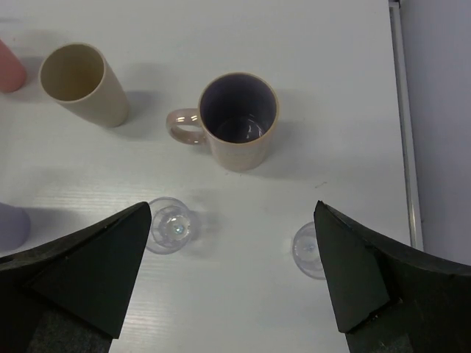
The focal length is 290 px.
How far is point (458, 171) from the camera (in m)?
0.356
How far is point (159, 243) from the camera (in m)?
0.386
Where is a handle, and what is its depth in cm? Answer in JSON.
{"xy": [185, 117], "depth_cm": 32.8}
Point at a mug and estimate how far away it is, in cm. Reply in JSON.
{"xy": [77, 77], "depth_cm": 37.4}
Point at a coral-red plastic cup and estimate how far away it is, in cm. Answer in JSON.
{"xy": [12, 70], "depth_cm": 41.0}
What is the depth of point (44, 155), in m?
0.414
